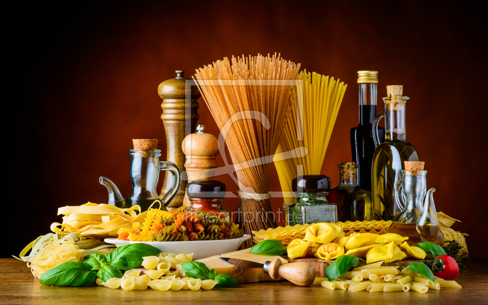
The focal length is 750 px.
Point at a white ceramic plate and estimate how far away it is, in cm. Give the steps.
Pixel: (191, 246)
Edges: (105, 241), (249, 238)
Size in the image = √((249 - 105)² + (241 - 238)²) = 144 px
True size ≈ 17.6 cm
Distance = focal length · true size / size in the image = 750 · 17.6 / 144 = 91.7 cm
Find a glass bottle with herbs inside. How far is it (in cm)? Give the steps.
Pixel: (390, 153)
Edges: (383, 219), (397, 85)
Size in the image = √((397 - 383)² + (219 - 85)²) = 135 px
True size ≈ 18.0 cm
Distance = focal length · true size / size in the image = 750 · 18.0 / 135 = 100.0 cm
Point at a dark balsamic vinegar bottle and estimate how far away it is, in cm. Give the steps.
Pixel: (365, 127)
Edges: (362, 188), (368, 71)
Size in the image = √((368 - 362)² + (188 - 71)²) = 117 px
True size ≈ 16.7 cm
Distance = focal length · true size / size in the image = 750 · 16.7 / 117 = 107.1 cm
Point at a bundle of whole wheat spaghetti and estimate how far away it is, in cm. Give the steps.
Pixel: (251, 122)
Edges: (243, 56), (251, 243)
Size in the image = √((251 - 243)² + (243 - 56)²) = 187 px
True size ≈ 25.6 cm
Distance = focal length · true size / size in the image = 750 · 25.6 / 187 = 102.7 cm
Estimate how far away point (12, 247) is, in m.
1.370
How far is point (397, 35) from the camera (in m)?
1.455
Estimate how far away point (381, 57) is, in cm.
146.1
